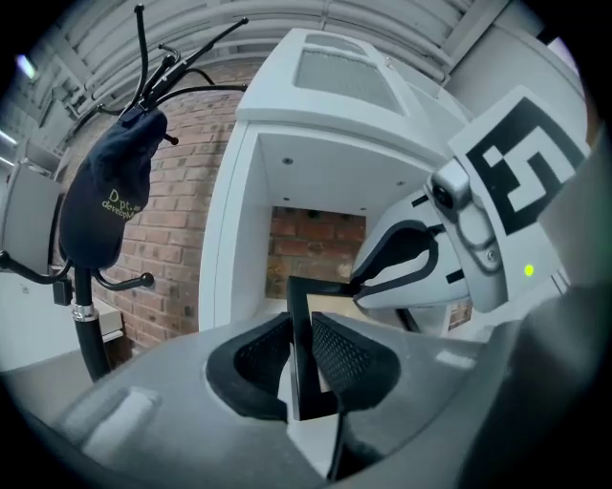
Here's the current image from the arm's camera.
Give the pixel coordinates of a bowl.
not visible

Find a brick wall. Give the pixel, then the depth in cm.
(x=316, y=234), 44.0 cm

